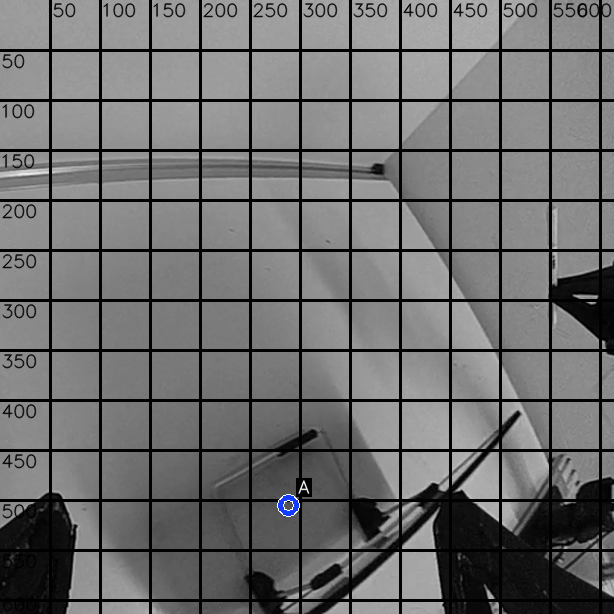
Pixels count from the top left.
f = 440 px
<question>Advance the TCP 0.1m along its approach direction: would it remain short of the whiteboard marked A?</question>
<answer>yes</answer>
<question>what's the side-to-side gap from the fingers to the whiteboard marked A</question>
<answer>right 0.031m</answer>
